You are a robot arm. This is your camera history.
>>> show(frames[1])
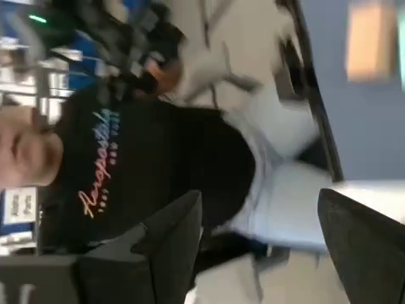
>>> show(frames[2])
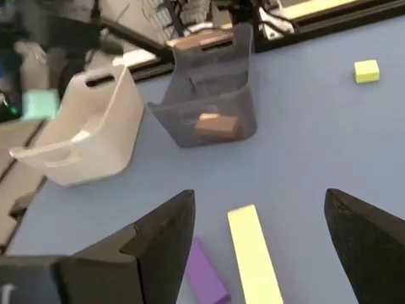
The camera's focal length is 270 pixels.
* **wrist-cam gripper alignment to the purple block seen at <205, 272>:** 3.5 cm left; 13.2 cm down
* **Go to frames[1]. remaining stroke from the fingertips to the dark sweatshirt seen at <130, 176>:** 31.4 cm
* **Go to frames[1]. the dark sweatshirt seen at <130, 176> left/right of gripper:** Left
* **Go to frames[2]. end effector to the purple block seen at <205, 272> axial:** 9.7 cm
